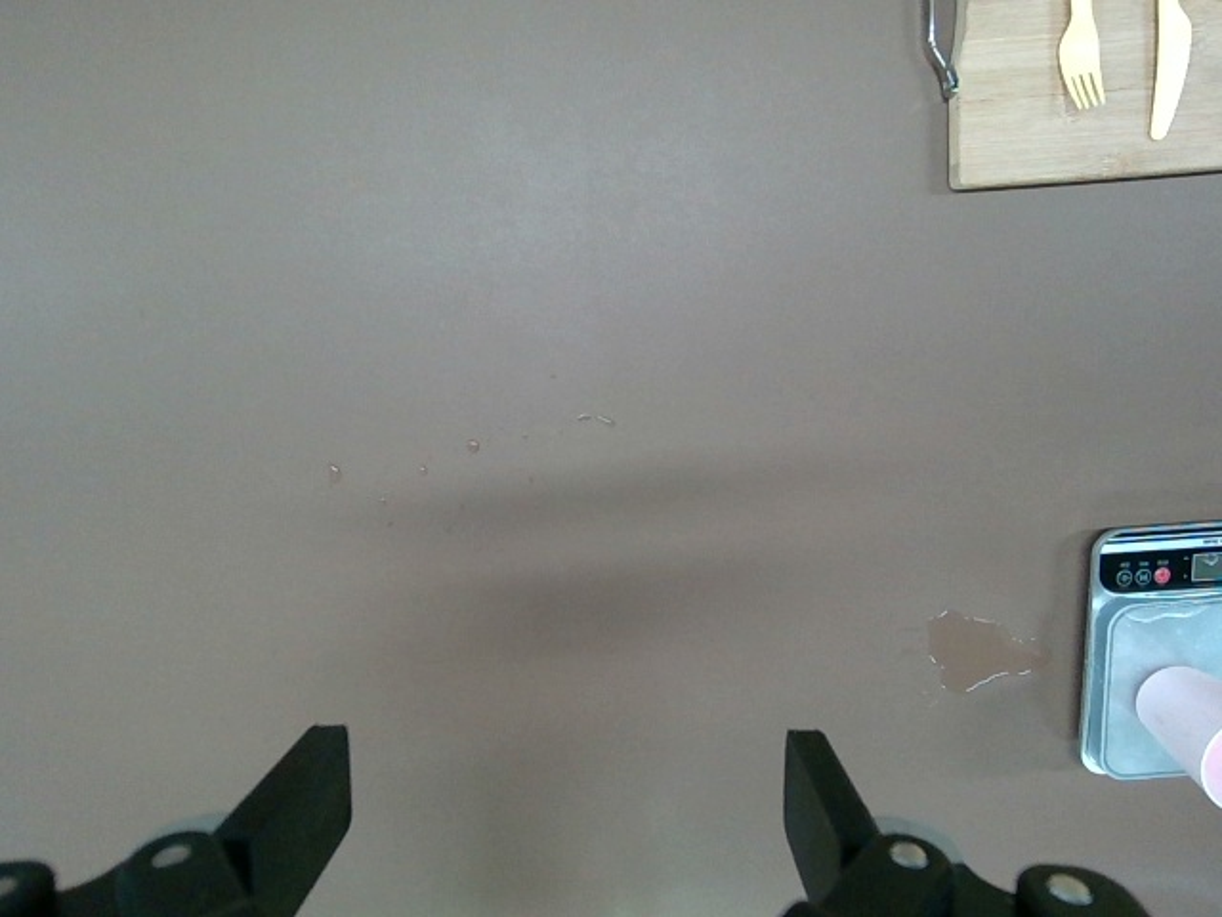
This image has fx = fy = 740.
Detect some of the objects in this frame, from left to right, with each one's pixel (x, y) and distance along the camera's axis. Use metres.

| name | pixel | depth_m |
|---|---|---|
| wooden tray | [1012, 119] | 0.503 |
| wooden fork | [1079, 46] | 0.492 |
| silver digital scale | [1156, 593] | 0.552 |
| wooden knife | [1167, 96] | 0.503 |

